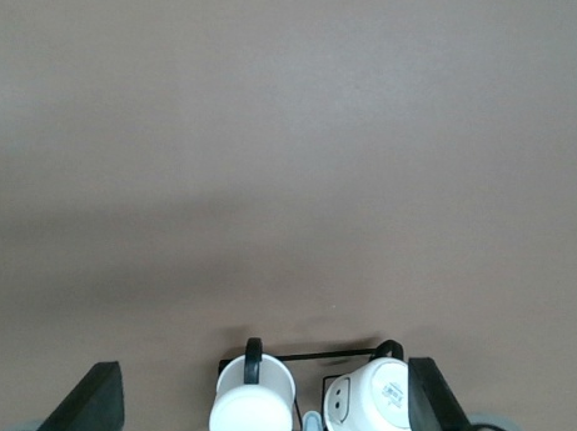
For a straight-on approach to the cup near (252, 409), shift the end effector 35 mm left and 207 mm down.
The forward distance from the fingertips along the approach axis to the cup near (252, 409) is 321 mm.
